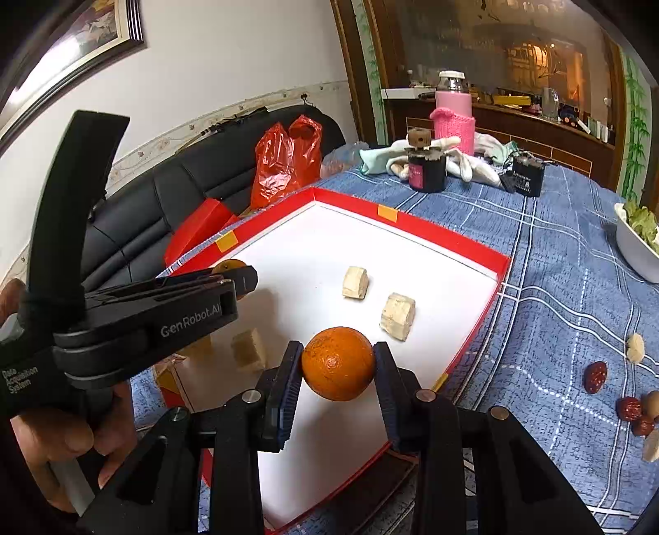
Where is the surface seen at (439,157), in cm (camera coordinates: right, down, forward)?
(14.2, -17.3, 29.6)

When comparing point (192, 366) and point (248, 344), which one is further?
point (192, 366)

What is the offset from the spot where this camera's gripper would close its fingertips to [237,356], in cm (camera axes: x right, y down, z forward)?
(-6.5, 1.1, 2.2)

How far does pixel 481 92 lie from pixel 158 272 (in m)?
1.639

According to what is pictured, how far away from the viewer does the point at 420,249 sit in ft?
0.775

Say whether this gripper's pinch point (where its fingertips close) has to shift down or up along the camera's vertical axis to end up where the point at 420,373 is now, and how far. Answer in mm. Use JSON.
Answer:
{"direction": "down", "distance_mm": 21}

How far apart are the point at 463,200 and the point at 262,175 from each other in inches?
28.50

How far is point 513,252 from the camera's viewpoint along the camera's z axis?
204 millimetres

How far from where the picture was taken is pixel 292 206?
1.039 feet

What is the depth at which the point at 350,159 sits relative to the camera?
0.995 m

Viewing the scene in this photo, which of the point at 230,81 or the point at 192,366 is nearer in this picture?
the point at 192,366

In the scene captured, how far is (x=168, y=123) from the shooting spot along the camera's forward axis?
853 mm

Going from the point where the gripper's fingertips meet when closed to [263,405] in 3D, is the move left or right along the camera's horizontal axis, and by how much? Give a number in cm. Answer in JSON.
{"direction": "left", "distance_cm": 2.5}

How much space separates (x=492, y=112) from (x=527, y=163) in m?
0.812

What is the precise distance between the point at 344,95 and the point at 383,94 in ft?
1.794

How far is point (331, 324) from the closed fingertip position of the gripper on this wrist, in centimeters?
6.1

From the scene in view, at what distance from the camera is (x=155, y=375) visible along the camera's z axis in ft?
0.466

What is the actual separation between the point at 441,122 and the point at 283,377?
0.461m

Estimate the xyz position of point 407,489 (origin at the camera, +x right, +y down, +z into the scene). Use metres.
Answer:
(0.037, 0.107, 0.095)

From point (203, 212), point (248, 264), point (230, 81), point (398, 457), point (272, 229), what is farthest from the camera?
point (230, 81)

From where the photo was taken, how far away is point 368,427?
13.1 cm

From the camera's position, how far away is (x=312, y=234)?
0.285m

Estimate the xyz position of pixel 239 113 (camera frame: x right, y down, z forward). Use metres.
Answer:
(-0.528, -0.923, 1.081)

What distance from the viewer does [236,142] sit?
1.001 metres

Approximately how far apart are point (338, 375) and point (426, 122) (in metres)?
1.341

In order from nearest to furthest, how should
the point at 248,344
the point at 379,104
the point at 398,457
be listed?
the point at 398,457, the point at 248,344, the point at 379,104

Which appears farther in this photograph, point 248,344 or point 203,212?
point 203,212
